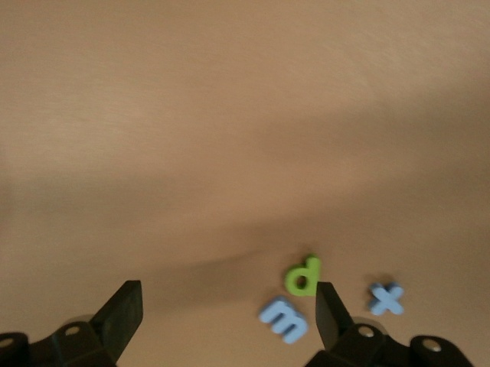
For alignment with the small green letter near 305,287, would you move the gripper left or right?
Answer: Right.
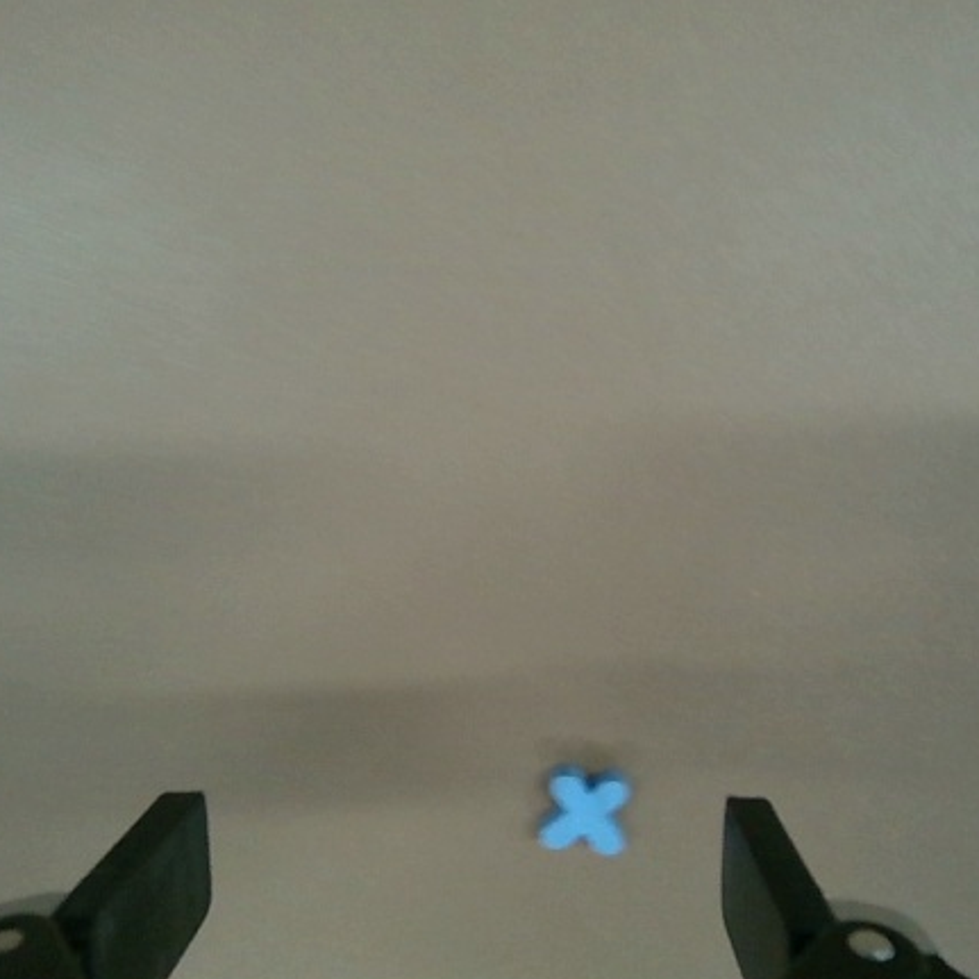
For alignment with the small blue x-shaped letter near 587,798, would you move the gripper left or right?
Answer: Right.
